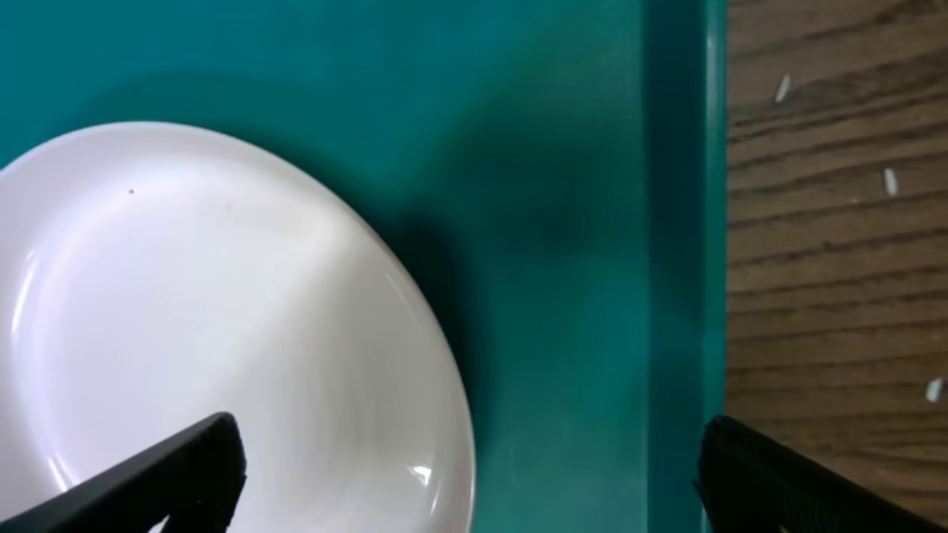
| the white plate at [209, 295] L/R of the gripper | left |
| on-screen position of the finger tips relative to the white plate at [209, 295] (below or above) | below |
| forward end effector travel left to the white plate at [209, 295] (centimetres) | 6.8 |
